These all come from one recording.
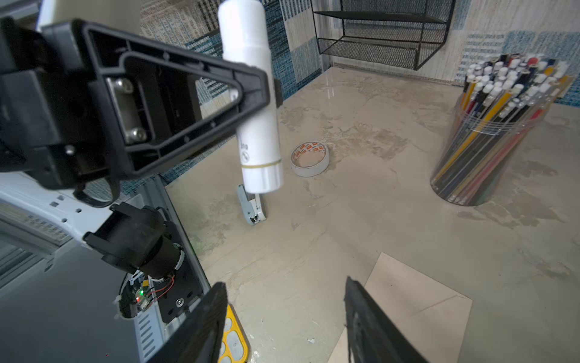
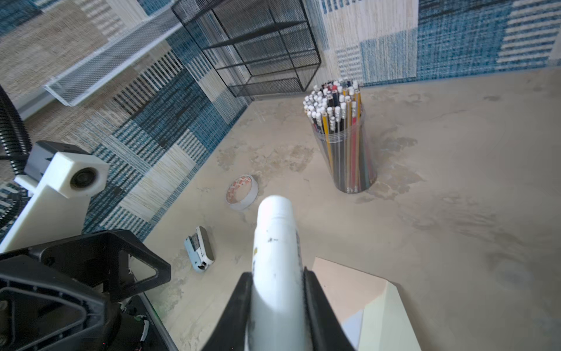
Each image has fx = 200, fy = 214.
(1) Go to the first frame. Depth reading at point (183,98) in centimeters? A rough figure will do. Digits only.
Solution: 13
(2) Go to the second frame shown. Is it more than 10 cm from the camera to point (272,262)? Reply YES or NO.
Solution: NO
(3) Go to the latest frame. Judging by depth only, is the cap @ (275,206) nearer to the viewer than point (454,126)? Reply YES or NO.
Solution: YES
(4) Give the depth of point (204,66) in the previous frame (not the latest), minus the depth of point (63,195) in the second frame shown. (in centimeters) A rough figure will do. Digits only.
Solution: -7
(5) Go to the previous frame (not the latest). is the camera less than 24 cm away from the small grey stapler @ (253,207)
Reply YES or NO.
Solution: NO
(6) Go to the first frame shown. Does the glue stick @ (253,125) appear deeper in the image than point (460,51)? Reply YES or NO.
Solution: NO
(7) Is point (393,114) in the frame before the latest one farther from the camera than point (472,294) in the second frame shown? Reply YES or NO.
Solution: YES
